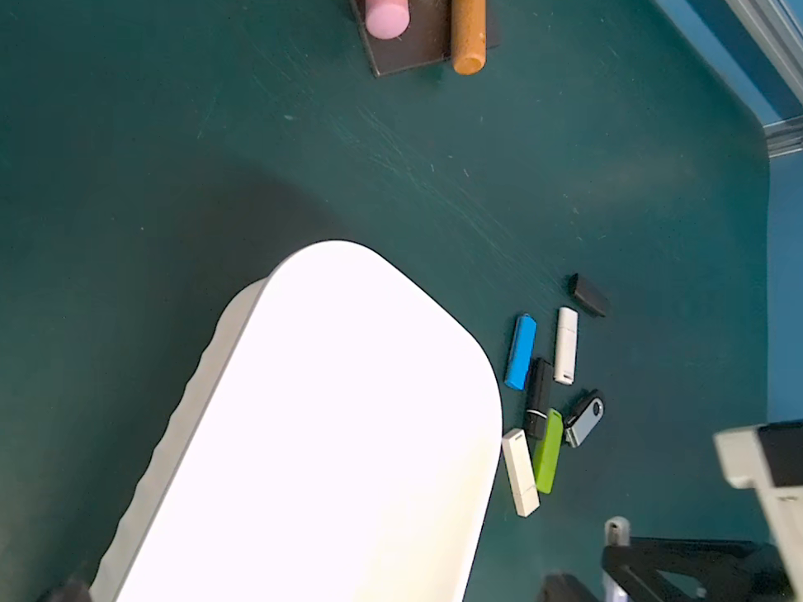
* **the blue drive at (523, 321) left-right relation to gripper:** Right
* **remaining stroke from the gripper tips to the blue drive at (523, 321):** 28.1 centimetres
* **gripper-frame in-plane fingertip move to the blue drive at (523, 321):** Right 15.0 centimetres / down 13.8 centimetres
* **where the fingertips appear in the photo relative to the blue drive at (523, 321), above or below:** Below
